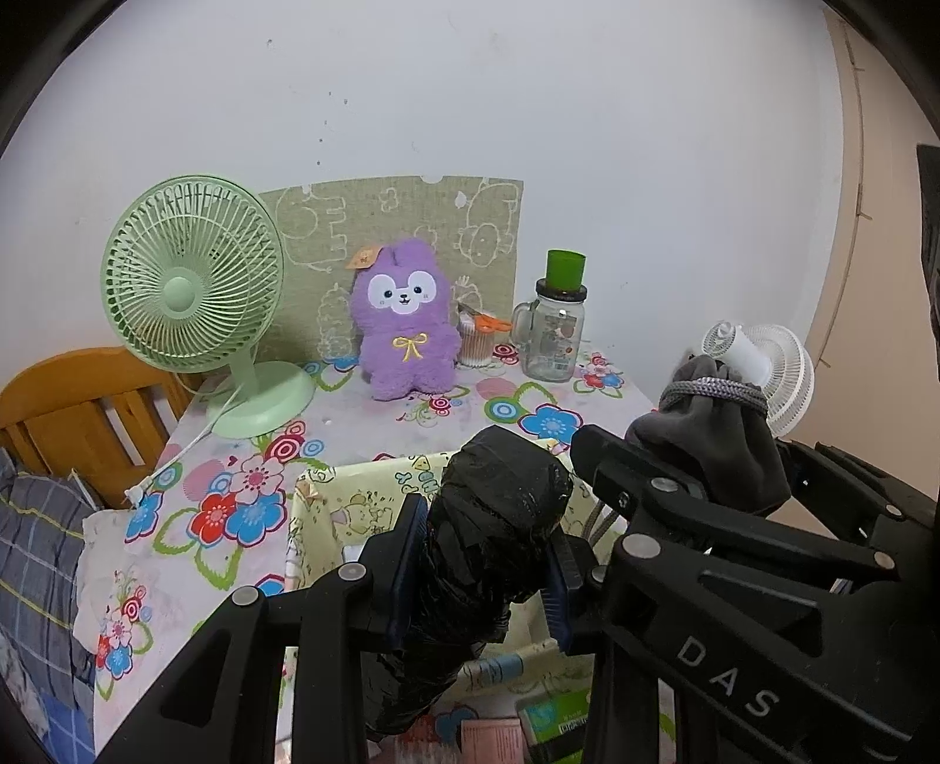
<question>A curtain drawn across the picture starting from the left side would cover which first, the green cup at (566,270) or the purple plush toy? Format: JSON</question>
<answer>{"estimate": "the purple plush toy"}</answer>
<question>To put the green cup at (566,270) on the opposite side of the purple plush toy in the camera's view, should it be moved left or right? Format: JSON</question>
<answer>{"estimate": "left"}</answer>
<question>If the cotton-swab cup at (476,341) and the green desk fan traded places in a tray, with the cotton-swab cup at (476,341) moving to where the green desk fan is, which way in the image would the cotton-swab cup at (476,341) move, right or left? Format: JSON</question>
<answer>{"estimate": "left"}</answer>
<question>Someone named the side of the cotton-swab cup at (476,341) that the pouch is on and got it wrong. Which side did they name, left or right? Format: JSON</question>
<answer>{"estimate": "left"}</answer>
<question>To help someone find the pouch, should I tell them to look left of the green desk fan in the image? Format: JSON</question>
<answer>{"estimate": "no"}</answer>
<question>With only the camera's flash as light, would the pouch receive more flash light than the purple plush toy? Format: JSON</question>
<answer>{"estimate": "yes"}</answer>
